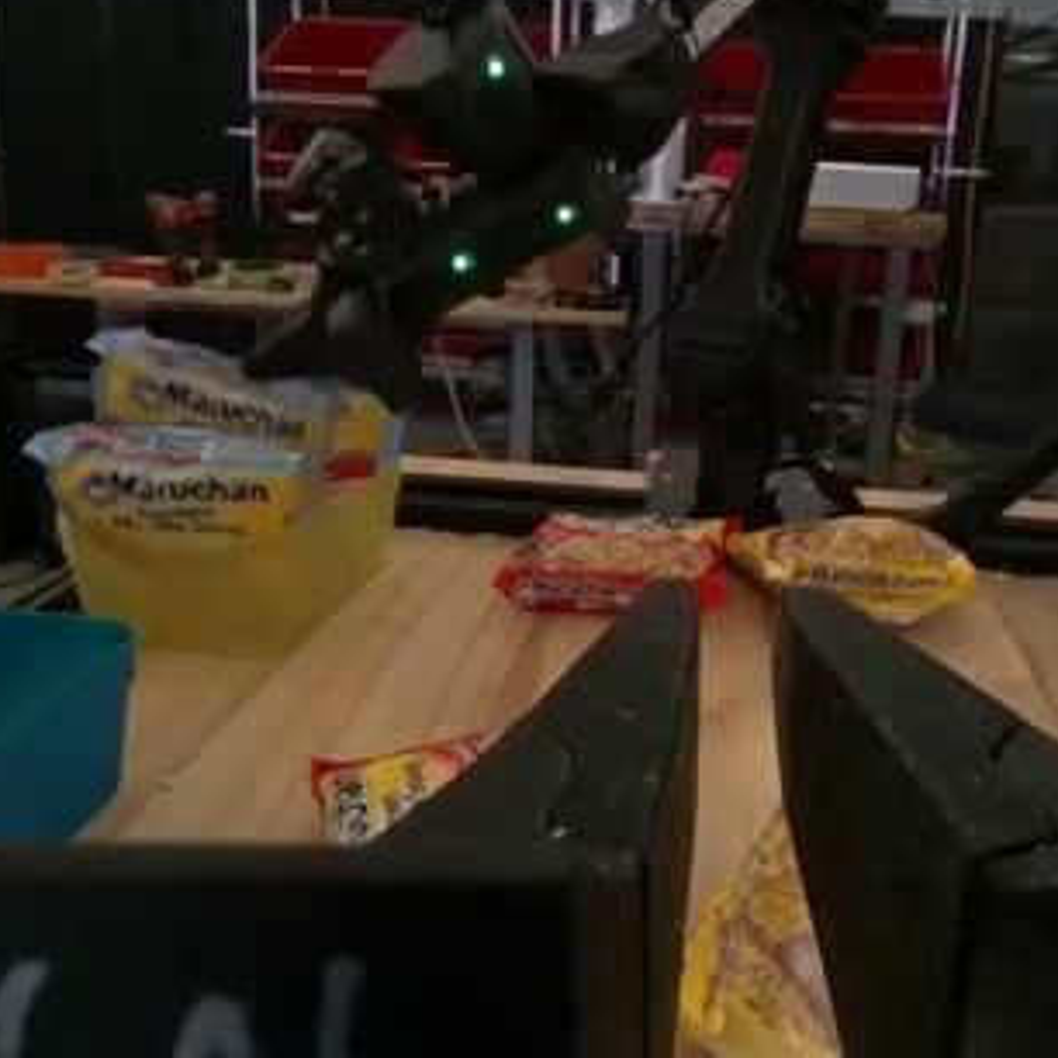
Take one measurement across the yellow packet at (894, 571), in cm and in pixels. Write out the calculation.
Actual size ≈ 12.6 cm
Edges: (762, 531), (970, 594)
Apparent size = √((970 − 762)² + (594 − 531)²) = 217 px
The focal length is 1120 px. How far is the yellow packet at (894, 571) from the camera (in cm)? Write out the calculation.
Depth = focal length × actual size / apparent size = 1120 × 12.6 / 217 = 65.0 cm
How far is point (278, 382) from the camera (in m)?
0.605
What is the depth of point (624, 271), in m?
2.882
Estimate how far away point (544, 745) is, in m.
0.072
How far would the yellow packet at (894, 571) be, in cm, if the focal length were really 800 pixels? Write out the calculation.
Depth = focal length × actual size / apparent size = 800 × 12.6 / 217 = 46.5 cm
